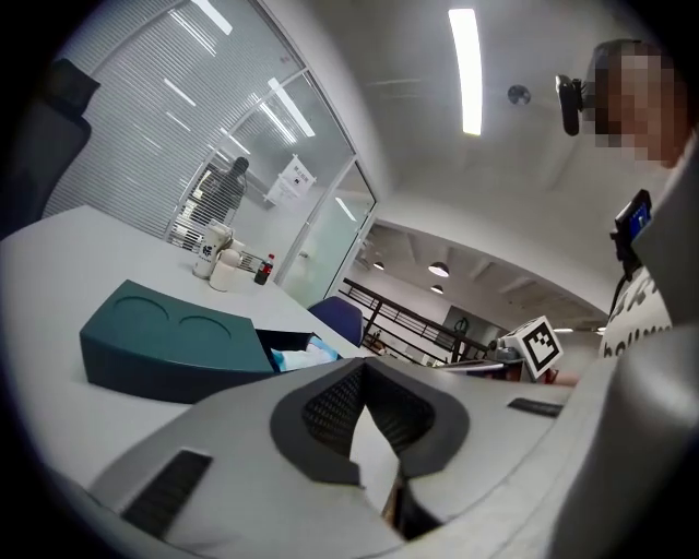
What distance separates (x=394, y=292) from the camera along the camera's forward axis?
470.9 cm

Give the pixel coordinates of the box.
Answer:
(164,344)

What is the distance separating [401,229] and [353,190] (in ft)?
3.46

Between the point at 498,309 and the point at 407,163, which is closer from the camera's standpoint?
the point at 407,163

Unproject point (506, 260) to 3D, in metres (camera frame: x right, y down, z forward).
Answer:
(2.016, -0.229, 1.743)

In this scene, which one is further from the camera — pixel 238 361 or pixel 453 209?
pixel 453 209

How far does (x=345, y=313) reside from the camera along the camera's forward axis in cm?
117.2

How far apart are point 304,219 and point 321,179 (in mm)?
472

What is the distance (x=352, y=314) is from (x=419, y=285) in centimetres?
376.2

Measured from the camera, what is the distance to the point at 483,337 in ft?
11.74

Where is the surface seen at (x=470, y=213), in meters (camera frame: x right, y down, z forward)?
(1.762, -0.987, 2.140)

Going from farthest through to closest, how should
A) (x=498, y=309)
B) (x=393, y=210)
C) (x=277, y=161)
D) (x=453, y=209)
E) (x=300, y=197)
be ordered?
(x=498, y=309) → (x=393, y=210) → (x=453, y=209) → (x=300, y=197) → (x=277, y=161)

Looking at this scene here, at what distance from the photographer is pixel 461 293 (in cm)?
402.1

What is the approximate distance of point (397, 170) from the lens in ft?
8.79

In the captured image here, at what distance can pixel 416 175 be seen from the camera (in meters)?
2.74

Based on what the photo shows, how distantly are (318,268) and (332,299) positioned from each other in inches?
39.43

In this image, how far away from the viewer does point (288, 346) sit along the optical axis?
1.331ft

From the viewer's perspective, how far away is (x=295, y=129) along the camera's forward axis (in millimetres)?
1081
